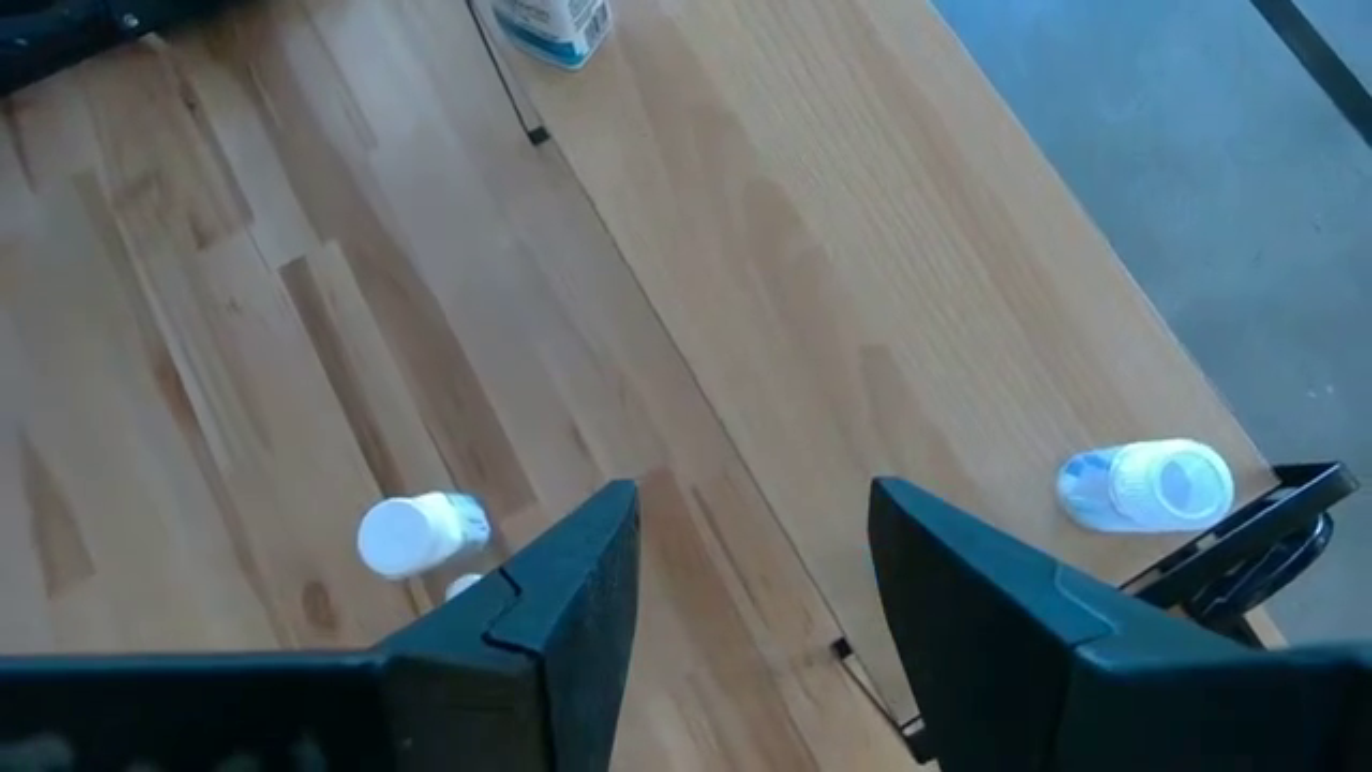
Let me know the length of the white bottle @ column 1141, row 485. Answer in millimetres.

66 mm

Please tell me the depth of the white cap @ column 421, row 528 as seen from the camera. Answer in millimetres.

362 mm

Grasp planning: width of the white bottle @ column 1141, row 485 (millimetres)?

32 mm

The white cap @ column 421, row 528: how wide (millimetres)?

39 mm

What's the distance to the white bottle @ column 1141, row 485 from the camera position (millimetres)?

246 mm

